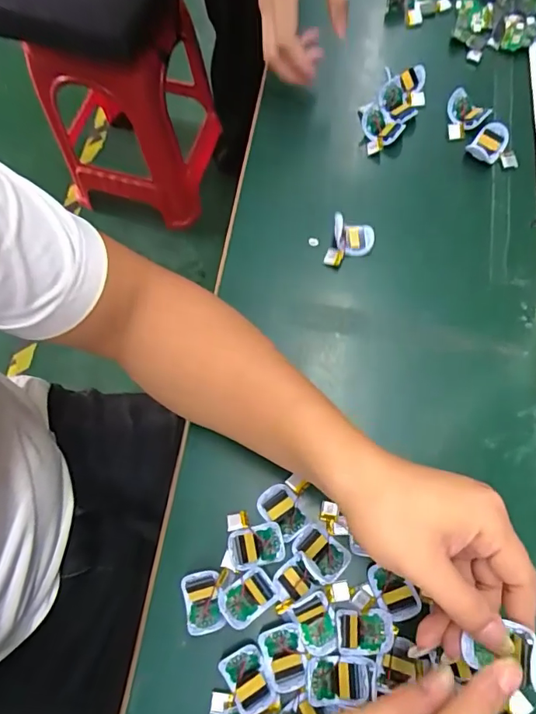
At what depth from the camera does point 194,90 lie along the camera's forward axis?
4.469 ft

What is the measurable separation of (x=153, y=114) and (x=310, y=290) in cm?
61.2

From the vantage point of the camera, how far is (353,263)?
2.101 feet

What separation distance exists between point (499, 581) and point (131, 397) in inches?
17.64

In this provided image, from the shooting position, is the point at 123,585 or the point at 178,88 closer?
the point at 123,585

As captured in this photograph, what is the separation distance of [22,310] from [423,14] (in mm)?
560

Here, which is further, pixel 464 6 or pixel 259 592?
pixel 464 6

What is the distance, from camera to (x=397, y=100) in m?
0.516

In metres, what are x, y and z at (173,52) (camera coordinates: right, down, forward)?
(-0.216, -0.704, 1.202)

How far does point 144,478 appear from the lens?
1.666ft

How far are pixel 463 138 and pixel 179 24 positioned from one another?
0.918 m

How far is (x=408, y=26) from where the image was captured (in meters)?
0.574

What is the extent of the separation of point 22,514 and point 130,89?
89.8 cm

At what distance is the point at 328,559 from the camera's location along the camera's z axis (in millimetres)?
355

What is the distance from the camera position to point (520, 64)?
54.7 centimetres

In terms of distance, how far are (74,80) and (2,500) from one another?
97.2 cm

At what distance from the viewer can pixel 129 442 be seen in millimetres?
528

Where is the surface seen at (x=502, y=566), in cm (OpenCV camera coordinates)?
(13.2, 11.9, 25.1)

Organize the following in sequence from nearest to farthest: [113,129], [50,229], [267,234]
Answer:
[50,229]
[267,234]
[113,129]

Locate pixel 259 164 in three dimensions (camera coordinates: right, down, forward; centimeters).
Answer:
(-0.8, -23.4, 61.5)

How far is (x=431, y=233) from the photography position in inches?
21.31

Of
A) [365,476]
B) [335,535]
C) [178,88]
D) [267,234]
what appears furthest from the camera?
[178,88]

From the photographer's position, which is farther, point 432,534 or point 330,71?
point 330,71
